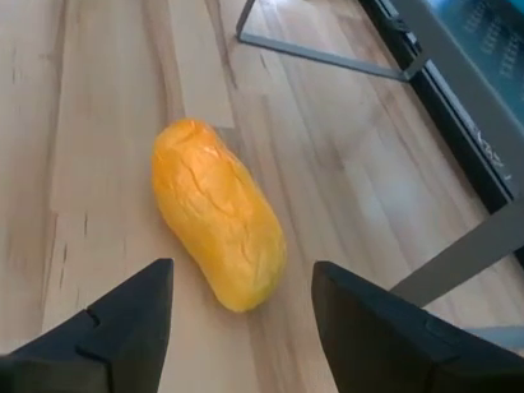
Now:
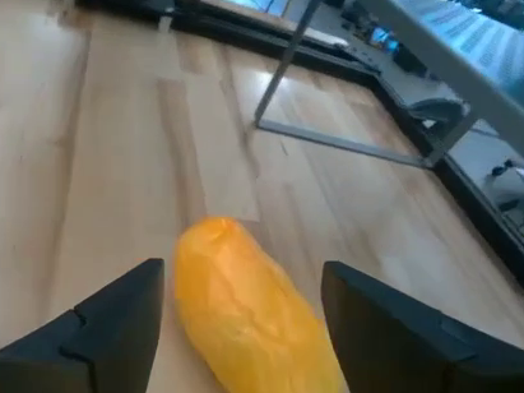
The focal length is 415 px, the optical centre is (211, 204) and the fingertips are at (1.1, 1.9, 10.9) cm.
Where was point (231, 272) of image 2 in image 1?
[196, 164]
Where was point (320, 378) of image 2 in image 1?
[266, 244]
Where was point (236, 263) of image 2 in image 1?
[201, 157]
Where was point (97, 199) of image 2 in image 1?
[86, 108]
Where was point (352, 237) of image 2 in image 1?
[322, 145]
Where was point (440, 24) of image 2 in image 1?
out of view
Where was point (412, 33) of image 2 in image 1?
out of view
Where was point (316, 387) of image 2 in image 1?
[262, 251]
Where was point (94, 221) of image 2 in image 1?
[84, 127]
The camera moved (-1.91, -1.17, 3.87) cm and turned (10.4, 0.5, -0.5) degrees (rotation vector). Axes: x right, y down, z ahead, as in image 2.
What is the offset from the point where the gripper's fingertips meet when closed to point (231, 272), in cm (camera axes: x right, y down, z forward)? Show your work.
In image 1: (196, 164)
Lens distortion: small
Corrected for the turn = (196, 164) rotated by (-10.4, -0.5, 0.5) degrees = (192, 239)
Shift in x = 192 - 231 = -39 px
Pixels from centre = 192 - 211 = -19 px
Depth = (focal length * move right - pixels from centre * move ahead) / shift = (415 * (-1.91) - (-19) * 3.87) / (-39) = (-792.65 - (-73.53)) / (-39) = -719.12 / (-39) = 18.4 cm
Right of the camera = (x - centre x) * depth / focal length = (231 - 211) * 18.4 / 415 = 0.9 cm
Down from the camera = (y - centre y) * depth / focal length = (272 - 204) * 18.4 / 415 = 3.0 cm
From the fingertips = (right, down, depth) - fingertips = (0.9, 3.0, 18.4) - (1.1, 1.9, 10.9) = (-0.2, 1.1, 7.5) cm
If I closed now, would that point be between the fingertips? no
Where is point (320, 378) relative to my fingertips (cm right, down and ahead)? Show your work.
In image 1: (266, 244)
Lens distortion: small
Corrected for the turn = (266, 244) rotated by (-10.4, -0.5, 0.5) degrees = (263, 323)
Shift in x = 263 - 320 = -57 px
Pixels from centre = 263 - 211 = 52 px
Depth = (focal length * move right - pixels from centre * move ahead) / shift = (415 * (-1.91) - 52 * 3.87) / (-57) = (-792.65 - 201.24) / (-57) = -993.89 / (-57) = 17.4 cm
Right of the camera = (x - centre x) * depth / focal length = (320 - 211) * 17.4 / 415 = 4.6 cm
Down from the camera = (y - centre y) * depth / focal length = (378 - 204) * 17.4 / 415 = 7.3 cm
From the fingertips = (right, down, depth) - fingertips = (4.6, 7.3, 17.4) - (1.1, 1.9, 10.9) = (3.5, 5.4, 6.5) cm
If I closed now, would that point be between the fingertips? no
